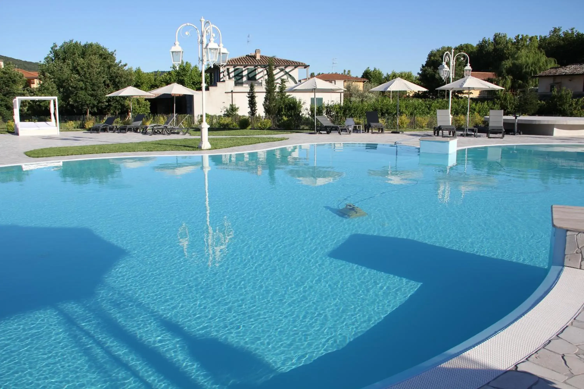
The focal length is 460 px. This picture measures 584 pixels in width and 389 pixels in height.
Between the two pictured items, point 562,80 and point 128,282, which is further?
point 562,80

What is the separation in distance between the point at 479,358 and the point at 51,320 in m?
3.83

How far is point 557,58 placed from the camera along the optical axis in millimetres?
51031

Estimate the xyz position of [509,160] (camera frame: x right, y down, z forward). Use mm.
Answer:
(6774, -1060, 14250)

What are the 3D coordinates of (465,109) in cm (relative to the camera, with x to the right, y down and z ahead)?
(1029, -502, 2705)

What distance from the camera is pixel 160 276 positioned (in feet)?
18.0

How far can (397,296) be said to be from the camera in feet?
16.3

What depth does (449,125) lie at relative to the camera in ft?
64.0

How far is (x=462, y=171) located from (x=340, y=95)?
24798mm

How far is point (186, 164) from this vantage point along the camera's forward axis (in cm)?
1368

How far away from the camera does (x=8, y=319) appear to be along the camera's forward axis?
4414 millimetres

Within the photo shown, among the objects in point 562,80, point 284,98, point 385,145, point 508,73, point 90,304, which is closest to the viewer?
point 90,304

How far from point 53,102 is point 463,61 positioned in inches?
1790

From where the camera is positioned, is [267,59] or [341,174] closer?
[341,174]

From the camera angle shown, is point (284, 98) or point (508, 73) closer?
point (284, 98)

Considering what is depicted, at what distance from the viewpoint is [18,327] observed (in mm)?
4266

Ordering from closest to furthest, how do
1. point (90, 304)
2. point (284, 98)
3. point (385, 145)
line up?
point (90, 304)
point (385, 145)
point (284, 98)

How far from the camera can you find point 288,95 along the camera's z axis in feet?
100

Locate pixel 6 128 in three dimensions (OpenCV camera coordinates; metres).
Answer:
(-18.63, -4.29, 29.77)

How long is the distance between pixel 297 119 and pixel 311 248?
19874 millimetres

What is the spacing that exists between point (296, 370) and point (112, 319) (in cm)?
196

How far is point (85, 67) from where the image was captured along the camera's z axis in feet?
101

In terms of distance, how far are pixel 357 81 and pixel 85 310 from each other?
5591cm
